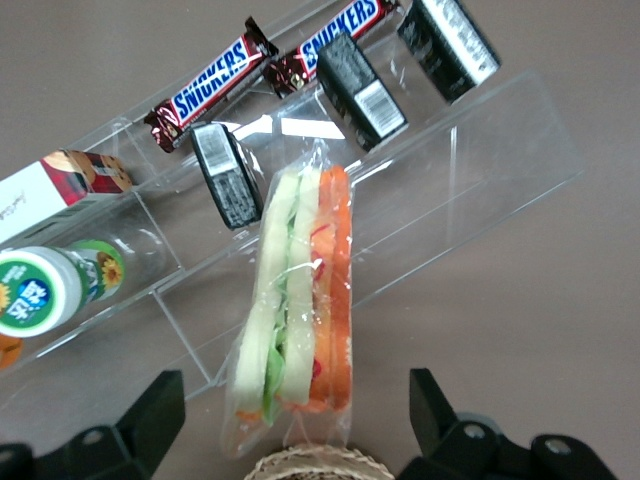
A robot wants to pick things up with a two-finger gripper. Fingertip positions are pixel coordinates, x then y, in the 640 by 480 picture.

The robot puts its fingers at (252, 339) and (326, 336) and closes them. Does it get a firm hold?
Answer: No

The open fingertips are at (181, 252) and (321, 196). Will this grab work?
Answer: No

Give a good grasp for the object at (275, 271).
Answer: [[216, 307], [383, 364]]

